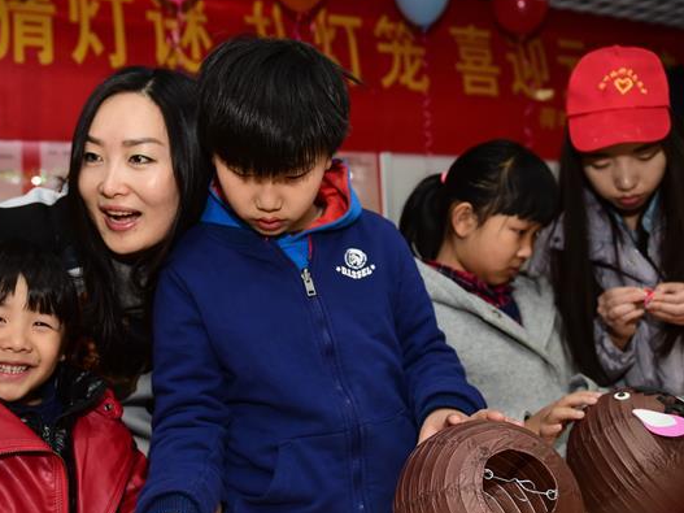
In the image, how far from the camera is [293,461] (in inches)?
53.7

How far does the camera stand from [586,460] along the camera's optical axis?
1428 millimetres

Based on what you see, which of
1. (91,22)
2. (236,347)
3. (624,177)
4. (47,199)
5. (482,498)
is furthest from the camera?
(91,22)

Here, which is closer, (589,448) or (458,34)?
(589,448)

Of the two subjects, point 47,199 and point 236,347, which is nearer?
point 236,347

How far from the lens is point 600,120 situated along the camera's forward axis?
2.16 meters

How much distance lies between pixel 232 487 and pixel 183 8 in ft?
9.77

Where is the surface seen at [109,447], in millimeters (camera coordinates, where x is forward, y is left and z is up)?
(1417, 420, -345)

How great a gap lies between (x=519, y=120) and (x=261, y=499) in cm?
379

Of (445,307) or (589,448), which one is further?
(445,307)

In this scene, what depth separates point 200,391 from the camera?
1384 mm

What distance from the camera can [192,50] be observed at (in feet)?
12.7

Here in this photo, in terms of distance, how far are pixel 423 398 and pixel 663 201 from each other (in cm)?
114

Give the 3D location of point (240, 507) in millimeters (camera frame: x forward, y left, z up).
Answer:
(1424, 182, -449)

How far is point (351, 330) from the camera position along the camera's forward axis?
4.76 feet

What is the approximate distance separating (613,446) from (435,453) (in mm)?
401

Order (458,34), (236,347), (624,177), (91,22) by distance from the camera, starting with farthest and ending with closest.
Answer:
(458,34) > (91,22) > (624,177) > (236,347)

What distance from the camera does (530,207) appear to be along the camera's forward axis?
2130mm

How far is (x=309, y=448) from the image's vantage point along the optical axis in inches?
54.0

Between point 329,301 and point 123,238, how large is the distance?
0.41 meters

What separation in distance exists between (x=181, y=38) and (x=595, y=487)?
309 cm

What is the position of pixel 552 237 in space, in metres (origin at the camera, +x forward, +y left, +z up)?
(2.35, -0.60, 0.05)

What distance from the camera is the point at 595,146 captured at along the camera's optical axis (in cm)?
215
